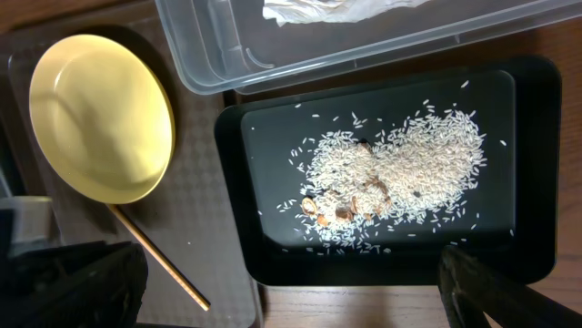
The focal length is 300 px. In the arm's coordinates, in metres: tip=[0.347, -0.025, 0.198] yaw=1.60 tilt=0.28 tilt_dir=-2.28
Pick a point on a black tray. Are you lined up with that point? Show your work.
Black tray: pixel (512, 94)
Spot straight below the gripper: (333, 149)
Gap right in the image ~ 0.148 m
Gap up in the image ~ 0.056 m
Image right, in the arm's axes = (cos(yaw), sin(yaw)) = (cos(1.60), sin(1.60)) = (-0.029, 1.000)
Image up, in the arm's axes = (-sin(yaw), cos(yaw)) = (-1.000, -0.029)
Move = gap right * image right + gap up * image up = 0.148 * (-0.029, 1.000) + 0.056 * (-1.000, -0.029) = (-0.060, 0.146) m
Target = tip + move = (0.347, -0.025) + (-0.060, 0.146) = (0.287, 0.121) m
Distance to move = sqrt((-0.060)**2 + 0.146**2) = 0.158 m
Lined up (within 0.02 m)? 0.158 >= 0.02, so no
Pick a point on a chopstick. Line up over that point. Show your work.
Chopstick: pixel (148, 245)
Spot straight below the gripper: (333, 149)
Gap right in the image ~ -0.227 m
Gap up in the image ~ -0.135 m
Image right, in the arm's axes = (cos(yaw), sin(yaw)) = (cos(1.60), sin(1.60)) = (-0.029, 1.000)
Image up, in the arm's axes = (-sin(yaw), cos(yaw)) = (-1.000, -0.029)
Move = gap right * image right + gap up * image up = -0.227 * (-0.029, 1.000) + (-0.135) * (-1.000, -0.029) = (0.142, -0.223) m
Target = tip + move = (0.347, -0.025) + (0.142, -0.223) = (0.489, -0.248) m
Distance to move = sqrt(0.142**2 + (-0.223)**2) = 0.264 m
Already lined up (within 0.02 m)? 0.264 >= 0.02, so no
